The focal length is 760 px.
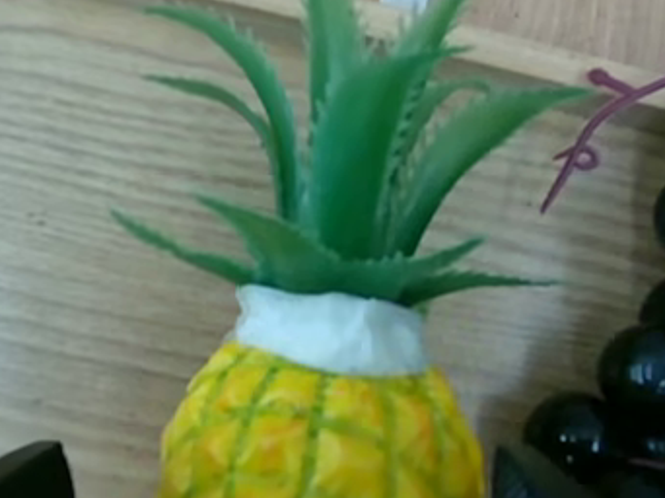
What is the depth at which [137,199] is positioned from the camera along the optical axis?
0.558ft

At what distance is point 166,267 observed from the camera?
16.8cm

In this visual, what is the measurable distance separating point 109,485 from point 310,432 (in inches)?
2.75

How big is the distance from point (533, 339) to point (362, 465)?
74 mm

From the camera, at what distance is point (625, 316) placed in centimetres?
17.2

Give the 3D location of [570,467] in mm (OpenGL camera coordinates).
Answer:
(46, -42, -142)

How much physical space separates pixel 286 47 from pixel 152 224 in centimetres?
5.1

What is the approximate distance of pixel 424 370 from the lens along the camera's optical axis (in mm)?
126

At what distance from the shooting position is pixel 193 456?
0.119 m

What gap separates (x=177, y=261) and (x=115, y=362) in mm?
26

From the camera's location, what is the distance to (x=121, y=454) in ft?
0.529

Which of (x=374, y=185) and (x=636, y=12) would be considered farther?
(x=636, y=12)

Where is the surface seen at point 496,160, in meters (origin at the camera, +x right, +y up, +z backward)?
(0.039, 0.021, -0.176)

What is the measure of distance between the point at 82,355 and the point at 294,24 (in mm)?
85

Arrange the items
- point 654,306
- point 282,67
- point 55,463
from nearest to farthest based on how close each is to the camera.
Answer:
point 55,463, point 654,306, point 282,67

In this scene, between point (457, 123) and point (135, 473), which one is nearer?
point (457, 123)

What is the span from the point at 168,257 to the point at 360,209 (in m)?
0.066

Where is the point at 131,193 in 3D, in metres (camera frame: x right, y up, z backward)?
(-0.045, 0.012, -0.170)

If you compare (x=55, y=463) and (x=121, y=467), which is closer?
(x=55, y=463)

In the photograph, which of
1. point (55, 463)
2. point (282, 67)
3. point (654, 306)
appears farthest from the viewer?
point (282, 67)

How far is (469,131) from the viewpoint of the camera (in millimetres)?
125

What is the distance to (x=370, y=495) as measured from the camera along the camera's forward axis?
0.357 ft

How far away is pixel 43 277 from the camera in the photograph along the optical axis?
0.166m
